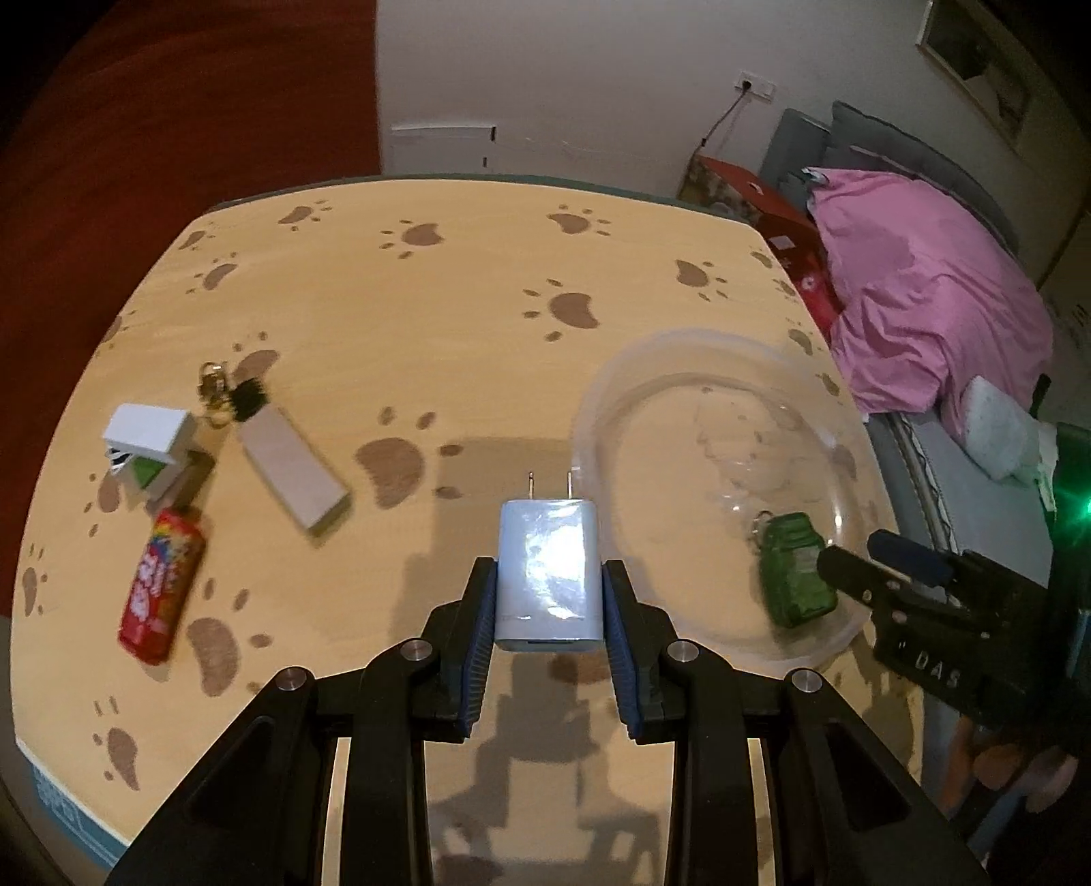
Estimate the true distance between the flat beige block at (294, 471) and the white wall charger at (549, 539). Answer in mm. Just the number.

165

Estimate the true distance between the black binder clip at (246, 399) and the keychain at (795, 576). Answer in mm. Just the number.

343

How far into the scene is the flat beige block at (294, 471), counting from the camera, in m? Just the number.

0.202

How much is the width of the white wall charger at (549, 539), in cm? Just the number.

2.8

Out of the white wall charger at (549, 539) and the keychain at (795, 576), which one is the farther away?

keychain

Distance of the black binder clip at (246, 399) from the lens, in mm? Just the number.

212

